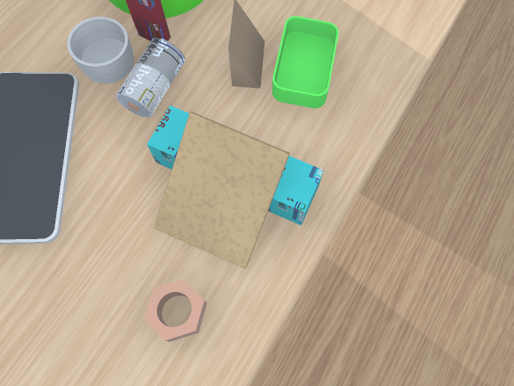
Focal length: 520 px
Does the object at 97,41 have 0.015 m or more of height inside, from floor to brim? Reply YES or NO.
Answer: YES
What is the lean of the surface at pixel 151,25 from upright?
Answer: 0°
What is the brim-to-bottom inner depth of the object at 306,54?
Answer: 0.021 m
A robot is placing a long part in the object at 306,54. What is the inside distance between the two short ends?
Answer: 0.075 m
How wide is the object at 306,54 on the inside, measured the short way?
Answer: 0.046 m
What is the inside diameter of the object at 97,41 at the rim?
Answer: 0.045 m
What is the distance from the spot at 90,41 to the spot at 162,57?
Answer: 0.080 m
